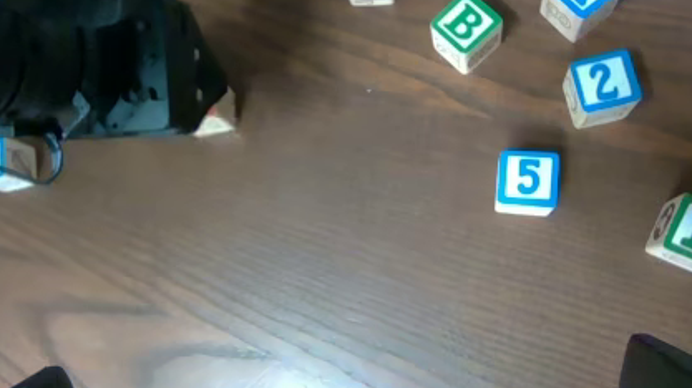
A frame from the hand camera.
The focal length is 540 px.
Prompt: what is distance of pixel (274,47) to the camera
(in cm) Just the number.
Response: 36.9

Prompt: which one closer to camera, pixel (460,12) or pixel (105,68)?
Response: pixel (105,68)

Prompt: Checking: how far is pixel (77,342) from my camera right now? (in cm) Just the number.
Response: 36.5

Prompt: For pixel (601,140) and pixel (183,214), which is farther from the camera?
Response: pixel (183,214)

